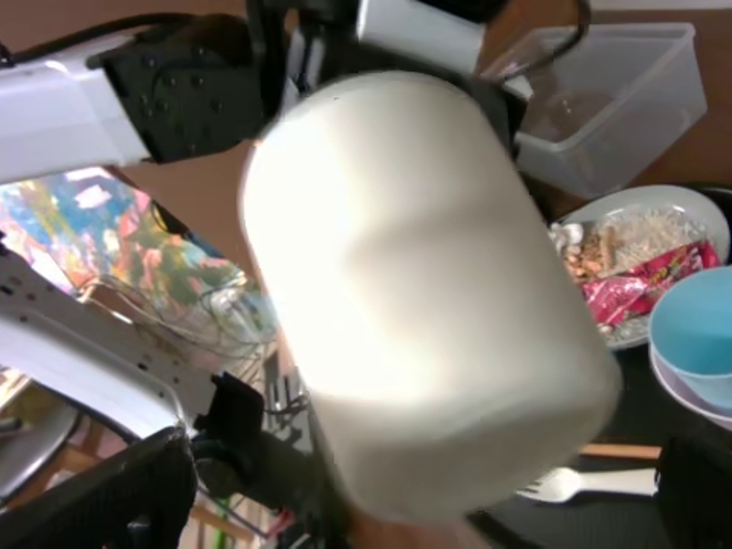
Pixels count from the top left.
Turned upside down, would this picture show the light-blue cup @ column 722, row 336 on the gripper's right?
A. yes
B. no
B. no

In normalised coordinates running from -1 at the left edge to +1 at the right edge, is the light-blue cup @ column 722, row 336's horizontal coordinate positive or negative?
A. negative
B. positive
B. positive

